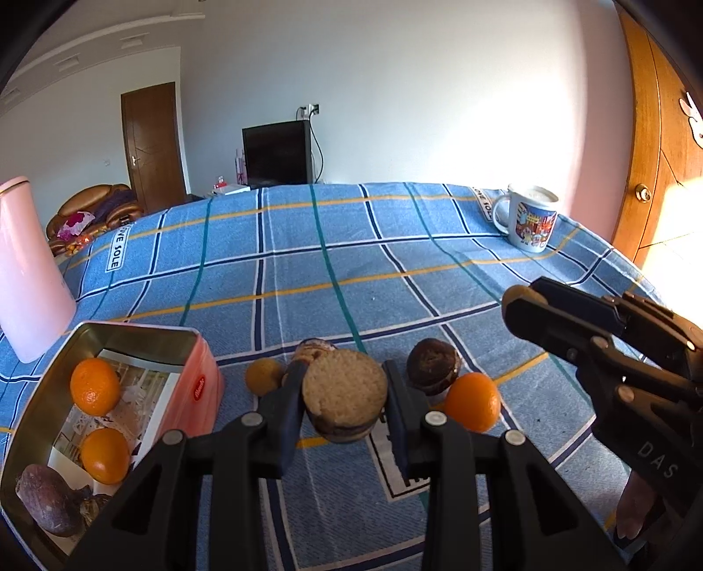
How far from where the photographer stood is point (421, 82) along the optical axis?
0.904m

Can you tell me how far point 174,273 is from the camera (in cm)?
28.7

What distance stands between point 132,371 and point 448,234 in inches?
16.71

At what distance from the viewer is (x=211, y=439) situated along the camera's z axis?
6.9 cm

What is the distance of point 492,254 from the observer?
1.092 ft

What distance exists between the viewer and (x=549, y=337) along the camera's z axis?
0.271 ft

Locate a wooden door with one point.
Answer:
[655,175]

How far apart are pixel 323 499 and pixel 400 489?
0.042 metres

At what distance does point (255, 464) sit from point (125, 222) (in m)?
3.317

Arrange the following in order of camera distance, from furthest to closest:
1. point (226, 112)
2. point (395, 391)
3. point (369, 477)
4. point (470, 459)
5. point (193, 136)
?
point (193, 136), point (226, 112), point (369, 477), point (395, 391), point (470, 459)

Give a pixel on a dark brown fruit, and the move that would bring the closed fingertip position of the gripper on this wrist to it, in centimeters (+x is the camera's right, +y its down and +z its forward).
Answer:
(433, 364), offset (5.7, 0.6, 3.1)

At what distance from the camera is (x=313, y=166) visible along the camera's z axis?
1.586m

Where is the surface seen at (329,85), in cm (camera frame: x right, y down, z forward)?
(-8.4, -126.8, 121.3)

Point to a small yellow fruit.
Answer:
(262, 375)

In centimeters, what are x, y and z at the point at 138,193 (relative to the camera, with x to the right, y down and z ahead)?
(-305.4, -158.9, 288.2)

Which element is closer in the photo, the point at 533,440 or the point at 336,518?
the point at 336,518

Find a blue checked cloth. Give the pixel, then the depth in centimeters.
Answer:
[352,272], 29.0 centimeters

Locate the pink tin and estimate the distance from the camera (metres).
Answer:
[201, 374], 0.139 metres

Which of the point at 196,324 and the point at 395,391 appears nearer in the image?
the point at 395,391

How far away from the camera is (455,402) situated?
138 mm

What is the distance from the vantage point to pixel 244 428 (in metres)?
0.072

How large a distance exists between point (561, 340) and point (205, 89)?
11.768ft
